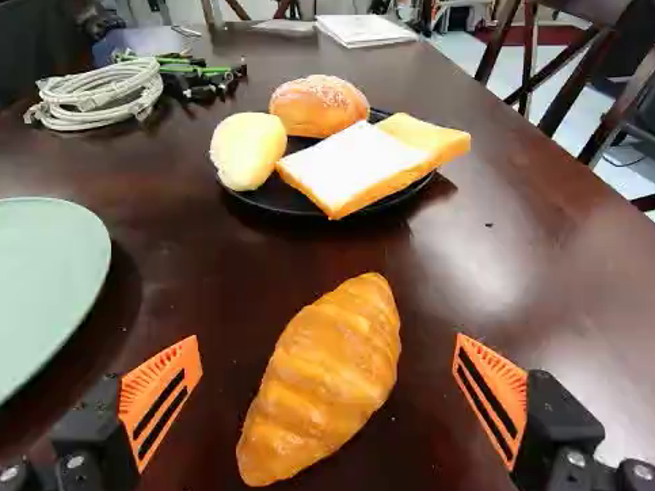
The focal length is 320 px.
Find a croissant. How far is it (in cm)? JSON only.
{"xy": [331, 370], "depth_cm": 16.1}
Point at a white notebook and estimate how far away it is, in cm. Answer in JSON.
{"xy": [355, 31], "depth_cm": 77.0}
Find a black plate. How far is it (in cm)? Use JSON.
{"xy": [274, 197], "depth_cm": 31.7}
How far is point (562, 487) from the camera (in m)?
0.096
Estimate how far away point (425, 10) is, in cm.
365.2
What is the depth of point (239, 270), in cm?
26.5
